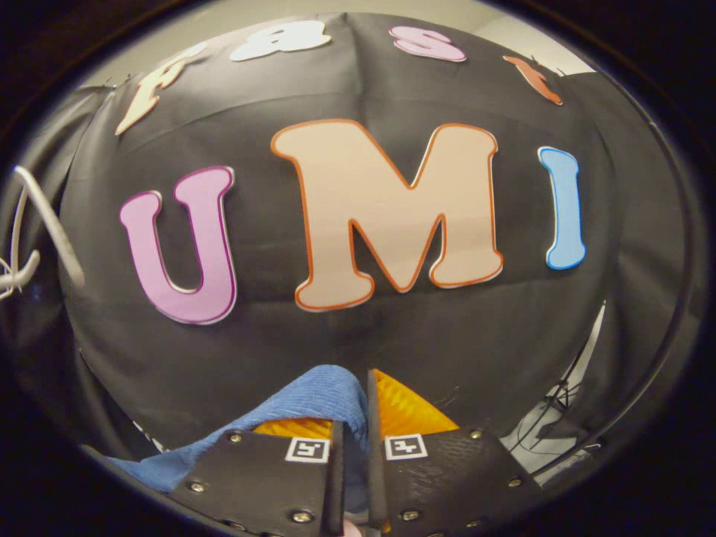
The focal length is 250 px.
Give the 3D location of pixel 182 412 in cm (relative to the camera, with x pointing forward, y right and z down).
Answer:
(33.4, -40.1, 36.9)

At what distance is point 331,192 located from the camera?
28.2cm

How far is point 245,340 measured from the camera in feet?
1.09

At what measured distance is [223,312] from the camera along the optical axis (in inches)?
12.74

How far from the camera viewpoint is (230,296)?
0.32 meters

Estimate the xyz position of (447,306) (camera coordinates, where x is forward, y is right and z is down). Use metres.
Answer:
(0.352, 0.142, 0.067)

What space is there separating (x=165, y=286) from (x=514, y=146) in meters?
0.68

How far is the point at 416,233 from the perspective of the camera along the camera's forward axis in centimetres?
30.8

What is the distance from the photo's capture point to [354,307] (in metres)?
0.34

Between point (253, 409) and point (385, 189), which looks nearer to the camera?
point (385, 189)

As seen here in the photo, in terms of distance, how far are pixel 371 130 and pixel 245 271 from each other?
29.2 cm

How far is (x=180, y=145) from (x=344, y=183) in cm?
30.4

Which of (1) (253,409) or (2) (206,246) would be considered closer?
(2) (206,246)

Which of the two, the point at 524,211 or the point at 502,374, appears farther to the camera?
the point at 502,374

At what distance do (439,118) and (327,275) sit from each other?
0.33 meters

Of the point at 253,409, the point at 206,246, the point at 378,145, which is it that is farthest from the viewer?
the point at 253,409

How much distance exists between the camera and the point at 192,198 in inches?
11.13

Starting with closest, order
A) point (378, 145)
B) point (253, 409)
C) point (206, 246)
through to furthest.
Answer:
point (378, 145) < point (206, 246) < point (253, 409)

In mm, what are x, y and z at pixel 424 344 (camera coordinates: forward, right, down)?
(360, 108, 141)

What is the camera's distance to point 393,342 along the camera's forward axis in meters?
0.35

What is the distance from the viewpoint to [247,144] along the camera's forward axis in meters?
0.28

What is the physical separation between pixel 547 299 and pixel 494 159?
32.5cm

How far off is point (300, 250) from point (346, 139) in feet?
0.58
